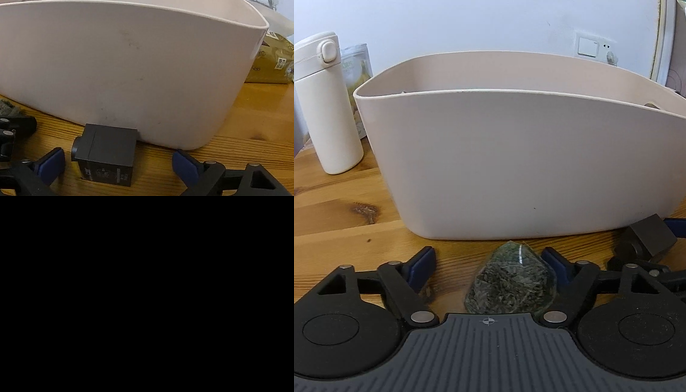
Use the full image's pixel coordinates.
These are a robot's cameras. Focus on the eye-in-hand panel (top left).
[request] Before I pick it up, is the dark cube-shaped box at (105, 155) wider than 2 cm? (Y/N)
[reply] Y
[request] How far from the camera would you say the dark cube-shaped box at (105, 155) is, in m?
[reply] 0.125 m
